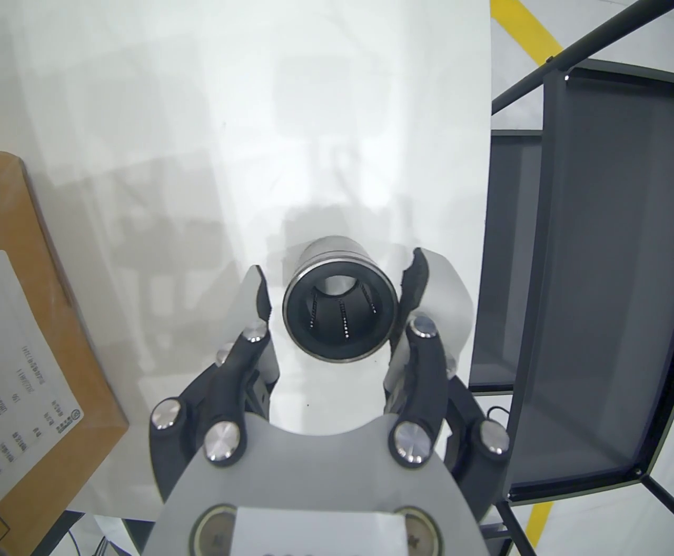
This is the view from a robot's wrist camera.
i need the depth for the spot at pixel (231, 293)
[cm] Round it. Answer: approximately 18 cm
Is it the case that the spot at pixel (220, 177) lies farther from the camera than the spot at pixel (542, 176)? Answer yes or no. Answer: no
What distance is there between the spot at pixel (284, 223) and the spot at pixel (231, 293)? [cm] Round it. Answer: approximately 6 cm
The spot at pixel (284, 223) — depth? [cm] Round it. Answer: approximately 17 cm
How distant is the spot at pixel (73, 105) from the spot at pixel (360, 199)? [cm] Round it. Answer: approximately 20 cm
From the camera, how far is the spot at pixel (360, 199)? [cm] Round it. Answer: approximately 16 cm
